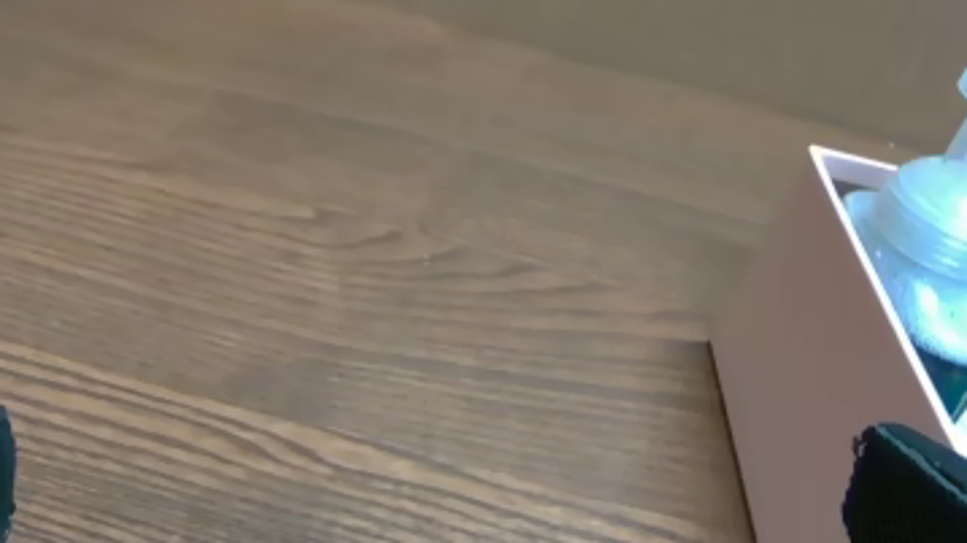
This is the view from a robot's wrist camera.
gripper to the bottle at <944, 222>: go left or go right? Hmm, right.
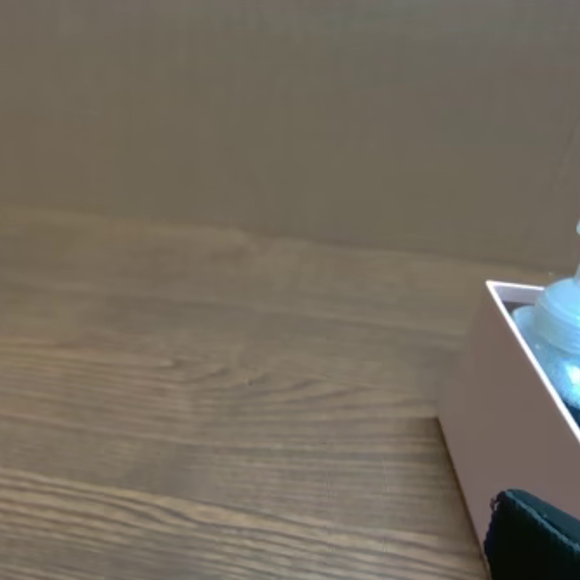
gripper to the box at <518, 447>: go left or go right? Hmm, right.
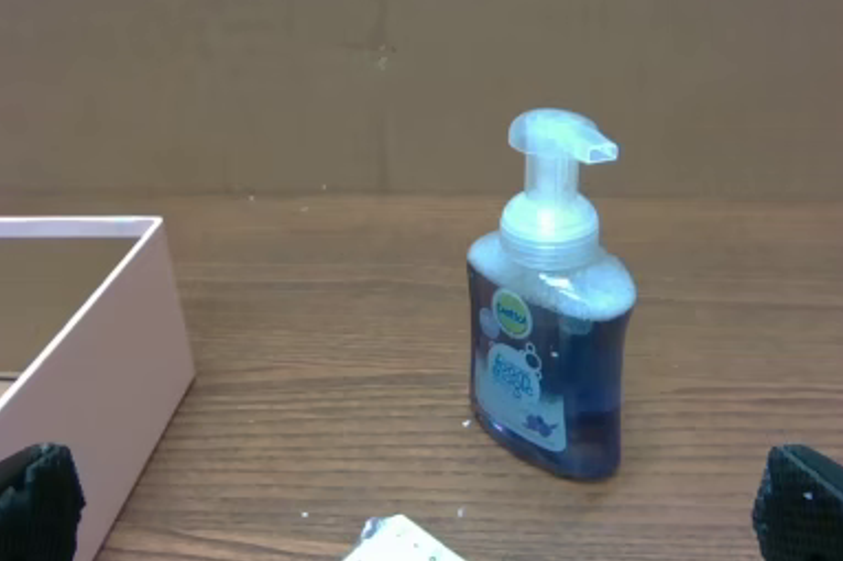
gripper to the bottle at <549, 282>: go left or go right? Hmm, right.
